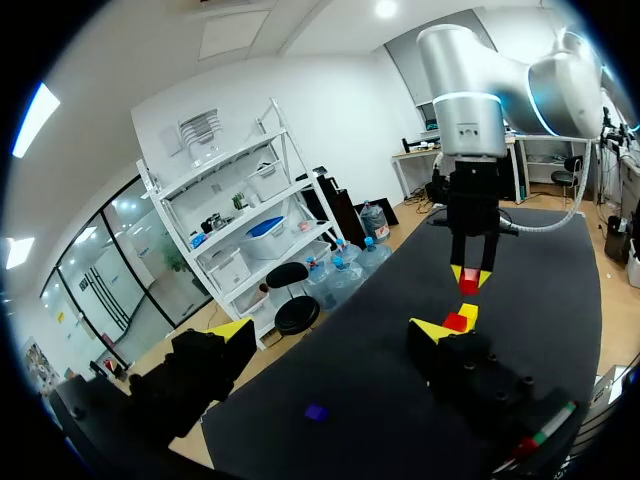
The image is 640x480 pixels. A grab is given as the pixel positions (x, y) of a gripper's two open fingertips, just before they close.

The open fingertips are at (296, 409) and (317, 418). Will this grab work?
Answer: No

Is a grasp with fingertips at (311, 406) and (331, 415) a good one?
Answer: Yes

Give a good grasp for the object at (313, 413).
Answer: [[304, 422], [334, 404]]

